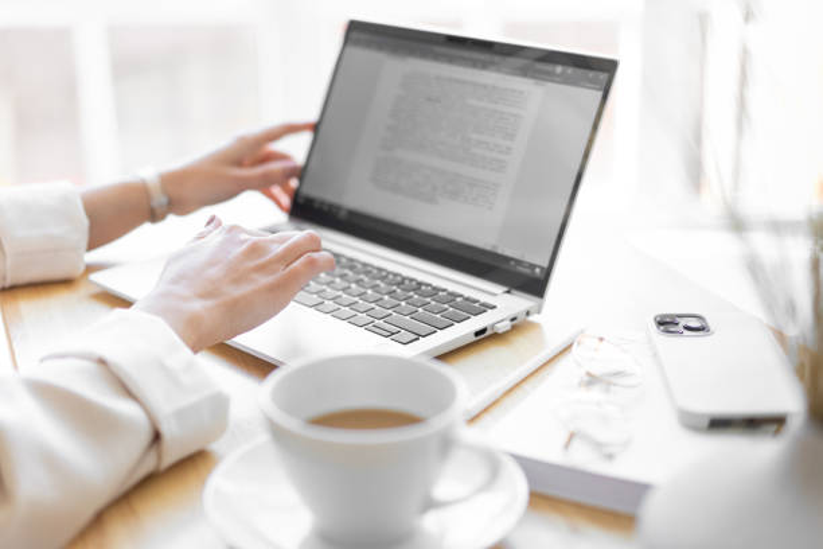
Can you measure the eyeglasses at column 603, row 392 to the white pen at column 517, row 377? 7.6 cm
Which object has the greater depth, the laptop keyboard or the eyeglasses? the laptop keyboard
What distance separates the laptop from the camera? 129.4 cm
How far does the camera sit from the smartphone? 97.2 cm
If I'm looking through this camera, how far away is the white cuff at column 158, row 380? 92.2 cm
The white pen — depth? 102.7 cm
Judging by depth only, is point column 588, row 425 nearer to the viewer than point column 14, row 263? yes
